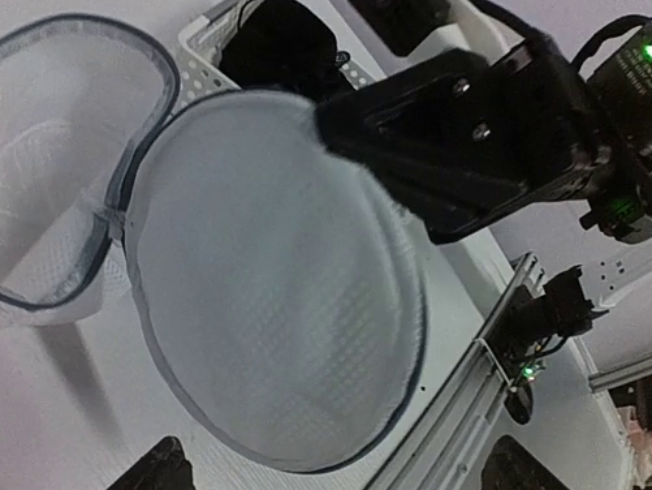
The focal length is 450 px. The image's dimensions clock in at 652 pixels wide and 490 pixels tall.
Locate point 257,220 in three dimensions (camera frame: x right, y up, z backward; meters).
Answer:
(-0.023, 0.008, -0.144)

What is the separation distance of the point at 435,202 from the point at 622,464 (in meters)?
0.963

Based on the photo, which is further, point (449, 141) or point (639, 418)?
point (639, 418)

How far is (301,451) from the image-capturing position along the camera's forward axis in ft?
0.486

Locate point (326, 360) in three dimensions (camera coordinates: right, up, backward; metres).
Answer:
(0.000, -0.036, -0.137)

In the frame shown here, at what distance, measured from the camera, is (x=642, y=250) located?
44.1 centimetres

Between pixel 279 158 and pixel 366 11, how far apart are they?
0.118m

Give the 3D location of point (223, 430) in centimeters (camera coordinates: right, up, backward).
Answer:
(-4.2, -7.5, -16.6)

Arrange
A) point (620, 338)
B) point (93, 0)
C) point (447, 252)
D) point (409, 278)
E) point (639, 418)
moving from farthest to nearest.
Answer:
point (639, 418)
point (620, 338)
point (447, 252)
point (93, 0)
point (409, 278)

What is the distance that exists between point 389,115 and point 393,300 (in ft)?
0.236

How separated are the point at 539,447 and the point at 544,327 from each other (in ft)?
0.600

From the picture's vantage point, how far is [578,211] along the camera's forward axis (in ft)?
2.288

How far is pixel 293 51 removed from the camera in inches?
18.56

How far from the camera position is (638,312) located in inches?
26.69

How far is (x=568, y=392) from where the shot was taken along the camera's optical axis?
26.89 inches

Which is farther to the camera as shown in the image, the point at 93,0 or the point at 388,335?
the point at 93,0

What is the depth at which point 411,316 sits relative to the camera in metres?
0.127

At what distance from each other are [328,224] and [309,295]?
2.3cm

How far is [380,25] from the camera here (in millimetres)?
205

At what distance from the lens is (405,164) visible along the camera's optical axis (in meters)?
0.145

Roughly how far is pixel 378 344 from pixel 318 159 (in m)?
0.059

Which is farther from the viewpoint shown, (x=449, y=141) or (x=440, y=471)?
(x=440, y=471)

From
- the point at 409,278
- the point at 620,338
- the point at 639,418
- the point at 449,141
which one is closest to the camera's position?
the point at 409,278
